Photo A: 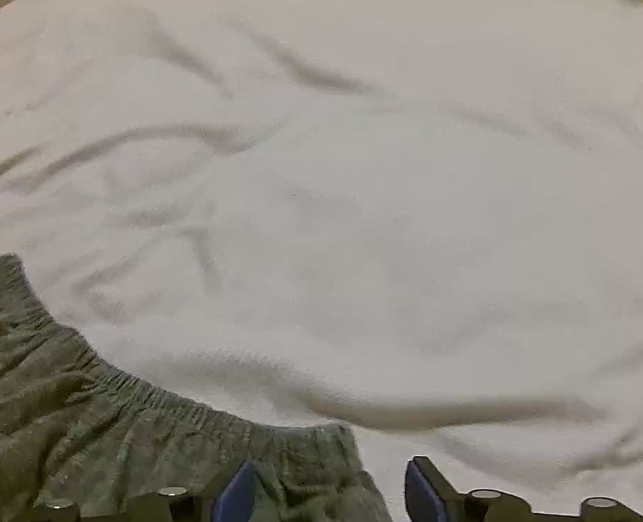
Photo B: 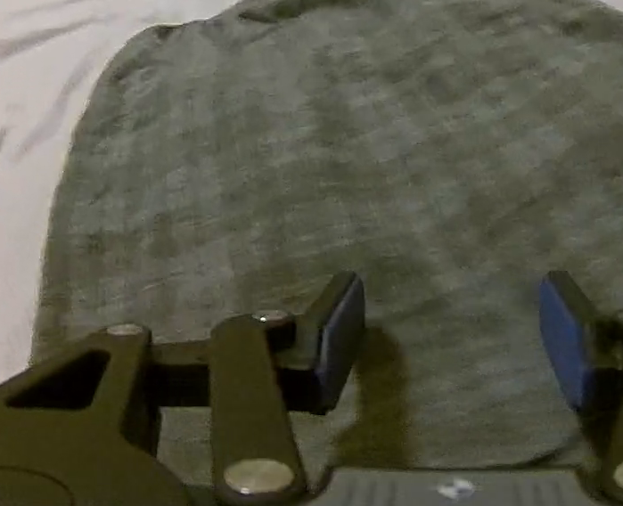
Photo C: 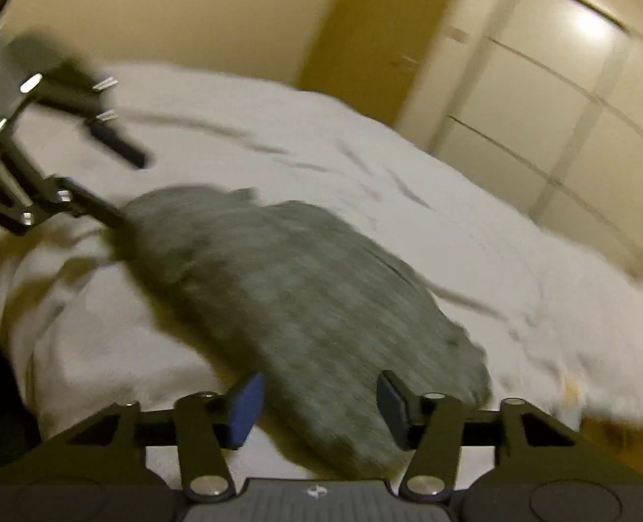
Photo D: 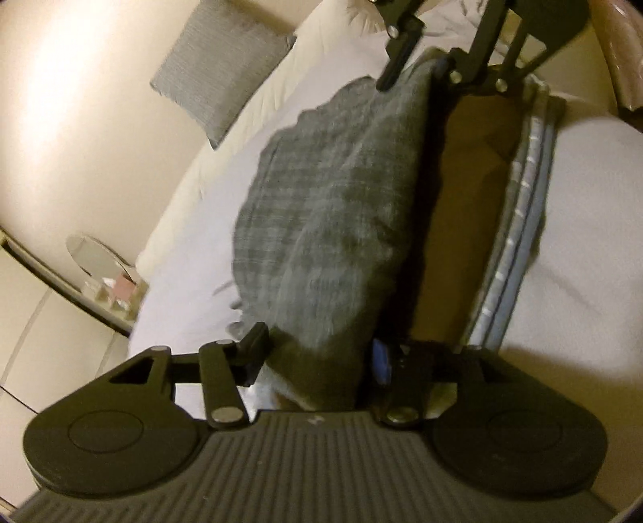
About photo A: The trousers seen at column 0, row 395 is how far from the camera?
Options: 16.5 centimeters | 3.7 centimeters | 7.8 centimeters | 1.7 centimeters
16.5 centimeters
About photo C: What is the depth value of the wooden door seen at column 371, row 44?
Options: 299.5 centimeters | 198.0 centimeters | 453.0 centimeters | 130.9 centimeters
198.0 centimeters
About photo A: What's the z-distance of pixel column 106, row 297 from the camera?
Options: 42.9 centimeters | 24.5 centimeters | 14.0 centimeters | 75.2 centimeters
24.5 centimeters
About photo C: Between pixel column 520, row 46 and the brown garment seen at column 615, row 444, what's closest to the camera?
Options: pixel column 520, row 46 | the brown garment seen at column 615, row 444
the brown garment seen at column 615, row 444
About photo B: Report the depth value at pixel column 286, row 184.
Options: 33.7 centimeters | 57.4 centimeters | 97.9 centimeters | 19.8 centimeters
19.8 centimeters
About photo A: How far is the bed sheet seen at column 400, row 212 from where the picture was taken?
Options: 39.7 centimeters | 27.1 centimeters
27.1 centimeters
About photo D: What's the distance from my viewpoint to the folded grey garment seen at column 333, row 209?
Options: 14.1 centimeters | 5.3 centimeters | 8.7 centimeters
14.1 centimeters
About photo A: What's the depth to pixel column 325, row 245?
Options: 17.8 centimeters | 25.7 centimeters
25.7 centimeters
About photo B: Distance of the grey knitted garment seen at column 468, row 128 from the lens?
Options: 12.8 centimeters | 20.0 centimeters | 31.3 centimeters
20.0 centimeters
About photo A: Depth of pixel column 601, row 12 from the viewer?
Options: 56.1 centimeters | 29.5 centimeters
56.1 centimeters
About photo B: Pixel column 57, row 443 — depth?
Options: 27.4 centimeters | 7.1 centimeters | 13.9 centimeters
7.1 centimeters
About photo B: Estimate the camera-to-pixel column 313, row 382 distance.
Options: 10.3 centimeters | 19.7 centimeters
10.3 centimeters
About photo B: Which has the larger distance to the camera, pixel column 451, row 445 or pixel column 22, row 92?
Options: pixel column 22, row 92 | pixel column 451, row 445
pixel column 22, row 92
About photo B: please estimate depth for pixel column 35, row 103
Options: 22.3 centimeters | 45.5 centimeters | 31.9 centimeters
45.5 centimeters
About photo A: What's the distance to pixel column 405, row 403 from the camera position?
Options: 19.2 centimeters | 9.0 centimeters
19.2 centimeters
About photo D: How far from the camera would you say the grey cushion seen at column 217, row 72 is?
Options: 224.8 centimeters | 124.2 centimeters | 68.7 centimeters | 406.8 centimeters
68.7 centimeters
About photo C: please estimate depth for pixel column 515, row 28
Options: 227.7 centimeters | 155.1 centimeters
155.1 centimeters
